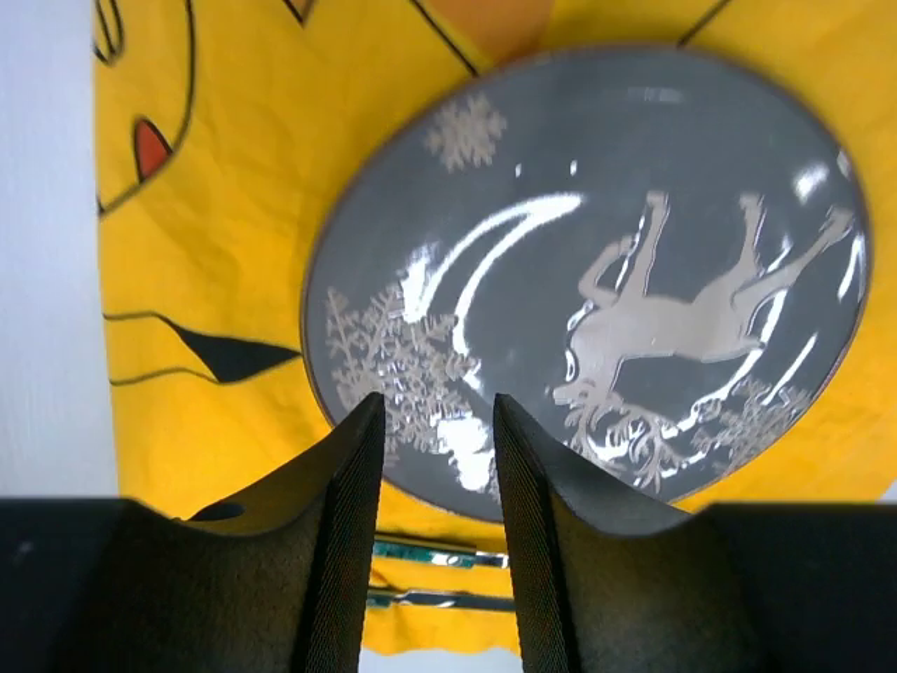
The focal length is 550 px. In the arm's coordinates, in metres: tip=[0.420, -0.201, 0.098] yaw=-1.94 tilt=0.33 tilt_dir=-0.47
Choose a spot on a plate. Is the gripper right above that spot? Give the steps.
Plate: pixel (611, 237)
Spot straight below the gripper: (432, 290)
Offset right in the image ~ 0.066 m
Offset up in the image ~ 0.021 m
Image right, in the arm's axes = (cos(yaw), sin(yaw)) = (cos(-1.94), sin(-1.94)) = (-0.361, -0.933)
Image up, in the arm's axes = (-sin(yaw), cos(yaw)) = (0.933, -0.361)
Move = offset right * image right + offset up * image up = 0.066 * (-0.361, -0.933) + 0.021 * (0.933, -0.361) = (-0.004, -0.069) m
New position = tip + move = (0.420, -0.201) + (-0.004, -0.069) = (0.416, -0.270) m
Length of the move = sqrt((-0.004)**2 + (-0.069)**2) = 0.069 m
Lined up (within 0.02 m)? 0.069 >= 0.02, so no
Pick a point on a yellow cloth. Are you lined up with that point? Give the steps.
Yellow cloth: pixel (241, 108)
Spot straight below the gripper: (432, 290)
Offset right in the image ~ -0.061 m
Offset up in the image ~ 0.064 m
Image right, in the arm's axes = (cos(yaw), sin(yaw)) = (cos(-1.94), sin(-1.94)) = (-0.361, -0.933)
Image up, in the arm's axes = (-sin(yaw), cos(yaw)) = (0.933, -0.361)
Move = offset right * image right + offset up * image up = -0.061 * (-0.361, -0.933) + 0.064 * (0.933, -0.361) = (0.082, 0.034) m
New position = tip + move = (0.420, -0.201) + (0.082, 0.034) = (0.502, -0.167) m
Length of the move = sqrt(0.082**2 + 0.034**2) = 0.089 m
Lined up (within 0.02 m)? 0.089 >= 0.02, so no
